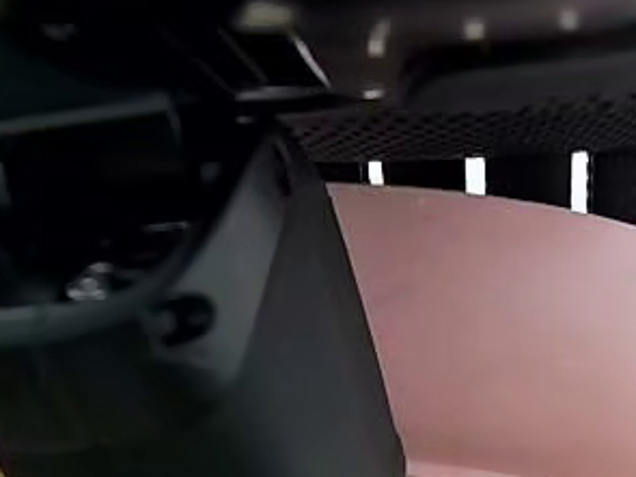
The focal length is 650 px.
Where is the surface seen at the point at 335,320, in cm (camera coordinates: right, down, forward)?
(0.2, 0.8, 6.4)

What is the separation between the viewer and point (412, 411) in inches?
3.36

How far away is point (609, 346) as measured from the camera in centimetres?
8.1

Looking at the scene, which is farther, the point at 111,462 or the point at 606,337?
the point at 606,337

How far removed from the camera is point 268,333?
0.053m

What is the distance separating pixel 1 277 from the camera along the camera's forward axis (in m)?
0.056

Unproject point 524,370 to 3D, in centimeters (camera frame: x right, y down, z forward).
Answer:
(2.7, 1.7, 8.3)

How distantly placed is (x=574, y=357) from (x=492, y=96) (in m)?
0.039

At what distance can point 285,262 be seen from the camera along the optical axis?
59 mm

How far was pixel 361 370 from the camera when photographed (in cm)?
6.9

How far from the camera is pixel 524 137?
0.253 ft

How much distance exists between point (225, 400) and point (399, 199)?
46 mm

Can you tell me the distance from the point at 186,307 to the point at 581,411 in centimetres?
5.9

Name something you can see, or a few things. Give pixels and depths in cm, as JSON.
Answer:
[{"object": "pink dish", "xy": [634, 359], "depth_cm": 8.1}]

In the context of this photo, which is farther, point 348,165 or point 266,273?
point 348,165

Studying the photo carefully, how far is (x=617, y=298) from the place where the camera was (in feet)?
0.263
